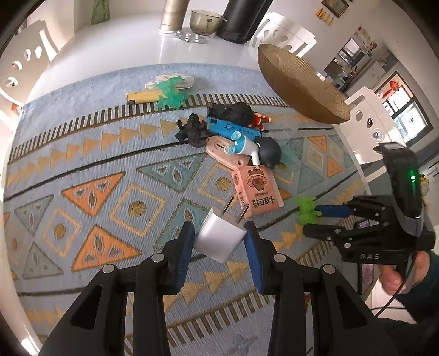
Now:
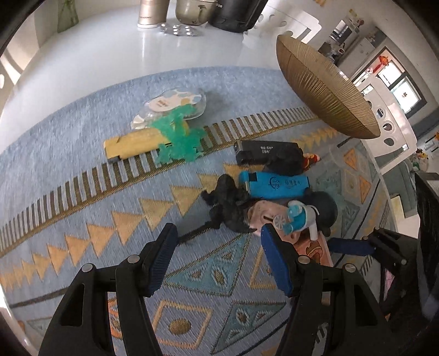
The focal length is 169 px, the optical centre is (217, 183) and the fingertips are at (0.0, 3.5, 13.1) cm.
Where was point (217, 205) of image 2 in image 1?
[184, 129]
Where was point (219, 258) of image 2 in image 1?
[180, 164]
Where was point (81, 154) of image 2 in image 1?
[109, 100]
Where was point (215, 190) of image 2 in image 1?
[187, 123]
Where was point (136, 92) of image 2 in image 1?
[151, 73]
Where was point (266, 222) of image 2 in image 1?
[218, 147]
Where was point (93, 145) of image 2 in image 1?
[118, 96]
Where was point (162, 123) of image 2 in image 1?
[162, 84]
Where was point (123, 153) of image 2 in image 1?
[137, 99]
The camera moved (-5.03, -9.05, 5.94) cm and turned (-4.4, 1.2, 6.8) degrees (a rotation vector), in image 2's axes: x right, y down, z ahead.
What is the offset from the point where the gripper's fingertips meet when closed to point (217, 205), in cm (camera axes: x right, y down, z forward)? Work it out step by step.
In image 1: (184, 129)
Lens distortion: small
With the camera's turn undone = (184, 129) rotated by (4.4, -1.2, -6.8) degrees = (172, 119)
Disparity in y = 119 - 205 = -86 px
Pixels from centre = 119 - 183 = -64 px
Depth = (focal length * move down - pixels from centre * move ahead) / disparity = (169 * (-9.05) - (-64) * 5.94) / (-86) = (-1529.45 - (-380.16)) / (-86) = -1149.29 / (-86) = 13.4 cm
Right of the camera = (x - centre x) * depth / focal length = (217 - 217) * 13.4 / 169 = 0.0 cm
Down from the camera = (y - centre y) * depth / focal length = (205 - 183) * 13.4 / 169 = 1.7 cm
From the fingertips = (right, down, depth) - fingertips = (0.0, 1.7, 13.4) - (0.0, 3.5, 13.1) = (0.0, -1.8, 0.3) cm
Between the fingers? maybe
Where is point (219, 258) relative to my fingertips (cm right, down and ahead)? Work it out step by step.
In image 1: (180, 164)
Lens distortion: small
With the camera's turn undone = (180, 164) rotated by (4.4, -1.2, -6.8) degrees = (173, 155)
Disparity in y = 155 - 258 = -103 px
Pixels from centre = 155 - 183 = -28 px
Depth = (focal length * move down - pixels from centre * move ahead) / disparity = (169 * (-9.05) - (-28) * 5.94) / (-103) = (-1529.45 - (-166.32)) / (-103) = -1363.13 / (-103) = 13.2 cm
Right of the camera ≈ 0.2 cm
Down from the camera ≈ 6.4 cm
From the fingertips = (right, down, depth) - fingertips = (0.2, 6.4, 13.2) - (0.0, 3.5, 13.1) = (0.2, 2.9, 0.1) cm
Between the fingers? no
